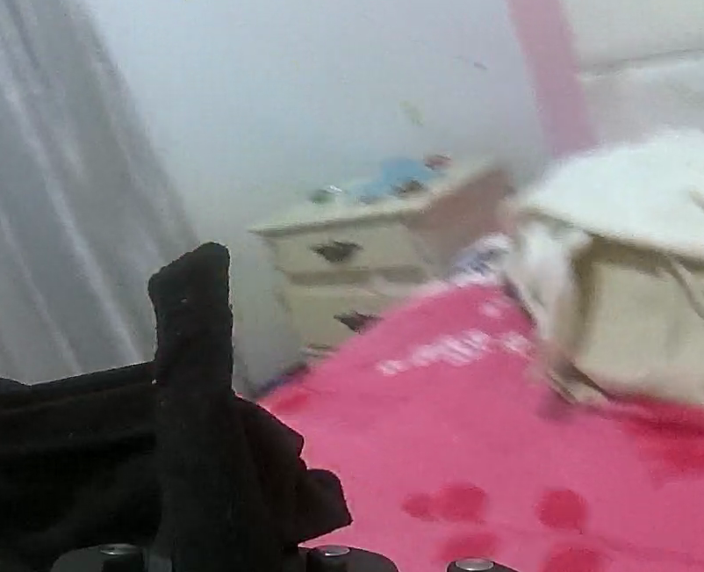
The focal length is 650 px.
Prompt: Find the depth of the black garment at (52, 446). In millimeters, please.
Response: 161 mm

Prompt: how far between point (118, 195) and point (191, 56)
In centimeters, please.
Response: 44.3 cm

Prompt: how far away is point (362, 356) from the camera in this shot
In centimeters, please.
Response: 86.3 cm

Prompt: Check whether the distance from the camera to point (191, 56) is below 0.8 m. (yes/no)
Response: No

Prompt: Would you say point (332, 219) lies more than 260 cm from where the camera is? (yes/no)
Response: No

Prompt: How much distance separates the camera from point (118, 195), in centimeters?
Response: 151.8 cm

